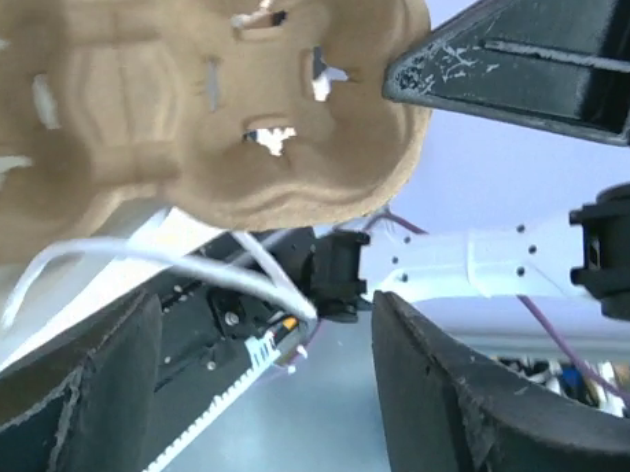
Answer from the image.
In this picture, the pulp carrier at column 85, row 104 is left of the gripper or right?
Left
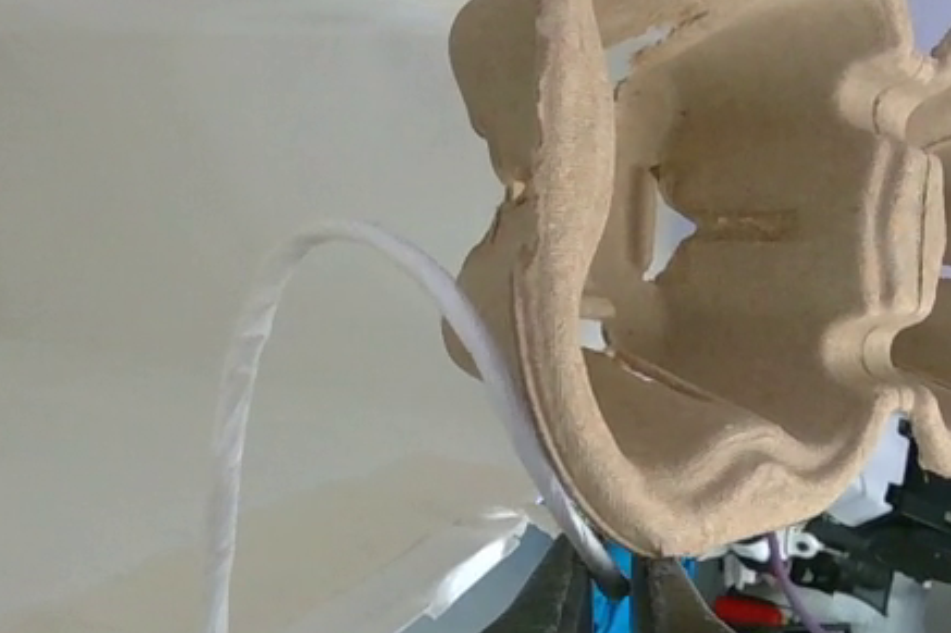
In this picture, the carrier at column 760, row 227 is left of the gripper or right?
Right
